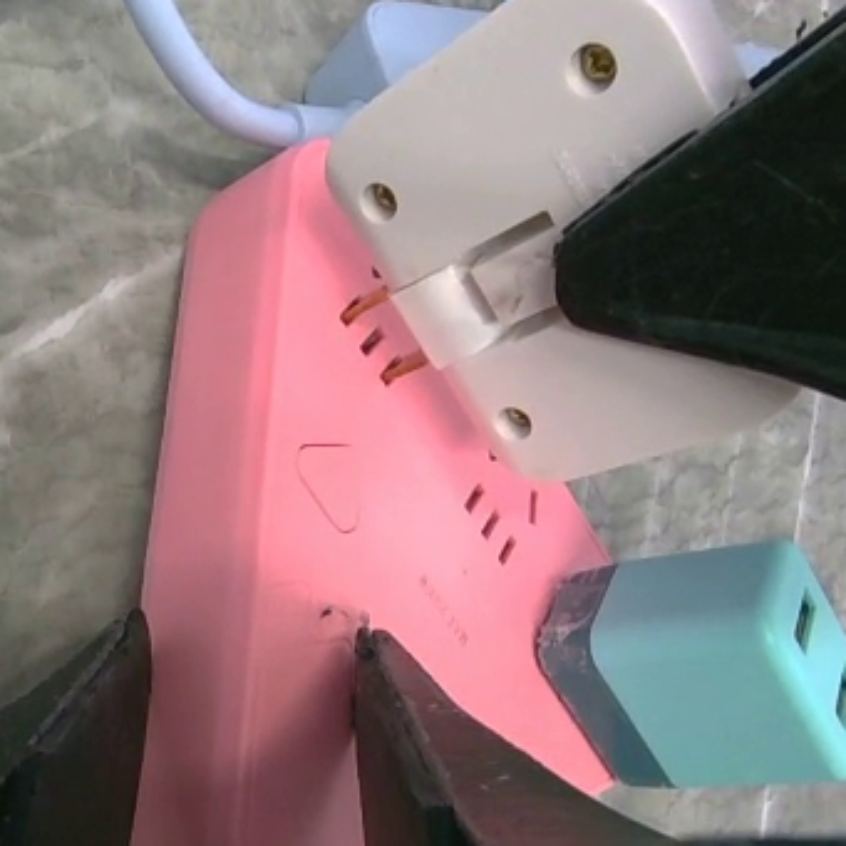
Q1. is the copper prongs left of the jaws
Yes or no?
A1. no

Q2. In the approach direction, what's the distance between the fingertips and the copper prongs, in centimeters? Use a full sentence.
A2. Looking down the gripper's axis, the fingertips are behind the copper prongs by 5.4 cm.

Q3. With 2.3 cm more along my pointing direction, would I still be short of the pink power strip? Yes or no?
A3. no

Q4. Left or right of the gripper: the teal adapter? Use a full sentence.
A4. Aligning the TCP with the teal adapter requires a shift to the right.

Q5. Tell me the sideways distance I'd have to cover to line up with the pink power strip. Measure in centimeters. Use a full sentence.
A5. Taken left-right from the claw, the pink power strip is located 0.1 cm to the left.

